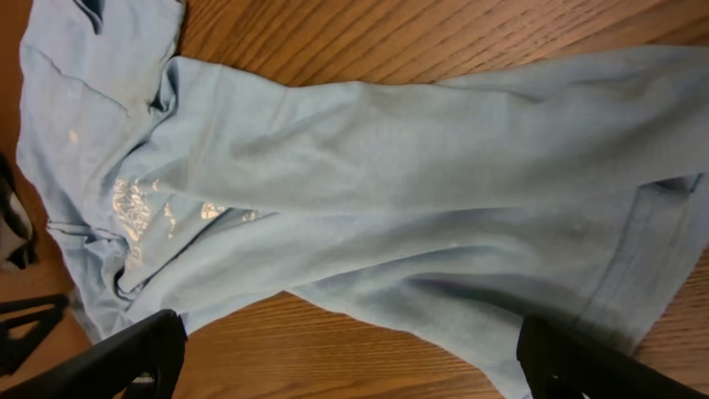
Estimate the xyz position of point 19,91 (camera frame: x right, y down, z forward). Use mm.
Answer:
(-391, -126, 420)

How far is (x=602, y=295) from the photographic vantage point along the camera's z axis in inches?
6.90

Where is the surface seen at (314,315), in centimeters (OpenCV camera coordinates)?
(-2.9, 9.2, 28.3)

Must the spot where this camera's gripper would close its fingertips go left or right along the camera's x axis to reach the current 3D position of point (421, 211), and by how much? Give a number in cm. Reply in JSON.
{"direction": "right", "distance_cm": 3.8}

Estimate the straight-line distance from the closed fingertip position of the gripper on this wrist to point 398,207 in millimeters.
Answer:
111

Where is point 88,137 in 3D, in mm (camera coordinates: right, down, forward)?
(-276, -63, 373)

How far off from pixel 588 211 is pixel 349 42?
0.496 ft

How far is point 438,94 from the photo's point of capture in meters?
0.181

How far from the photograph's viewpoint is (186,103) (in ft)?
0.921

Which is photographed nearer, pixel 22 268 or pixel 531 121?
pixel 531 121

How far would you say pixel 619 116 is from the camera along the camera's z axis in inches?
5.46

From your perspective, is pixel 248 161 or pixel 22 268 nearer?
pixel 248 161

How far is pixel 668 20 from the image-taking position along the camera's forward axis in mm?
140

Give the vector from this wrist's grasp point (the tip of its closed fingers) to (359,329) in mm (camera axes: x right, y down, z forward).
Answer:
(6, 62, 169)

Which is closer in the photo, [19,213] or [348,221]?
[348,221]

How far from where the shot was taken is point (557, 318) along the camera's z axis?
0.188m

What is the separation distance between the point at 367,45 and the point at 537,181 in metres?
0.115

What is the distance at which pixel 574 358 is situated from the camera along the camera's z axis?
0.073 metres

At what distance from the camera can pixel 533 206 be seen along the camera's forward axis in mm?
174

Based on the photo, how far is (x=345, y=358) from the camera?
0.279 m

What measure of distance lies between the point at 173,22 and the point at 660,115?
29.8 cm

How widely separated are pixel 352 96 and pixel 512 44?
8.6cm

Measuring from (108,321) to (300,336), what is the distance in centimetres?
25.2

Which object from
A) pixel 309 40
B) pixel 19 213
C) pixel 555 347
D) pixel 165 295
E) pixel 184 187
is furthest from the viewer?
pixel 19 213

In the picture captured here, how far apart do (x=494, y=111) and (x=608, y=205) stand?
6.5 cm

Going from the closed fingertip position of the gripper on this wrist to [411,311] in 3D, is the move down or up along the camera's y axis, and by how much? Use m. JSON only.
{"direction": "down", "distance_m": 0.029}

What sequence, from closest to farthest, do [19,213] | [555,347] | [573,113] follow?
[555,347] < [573,113] < [19,213]
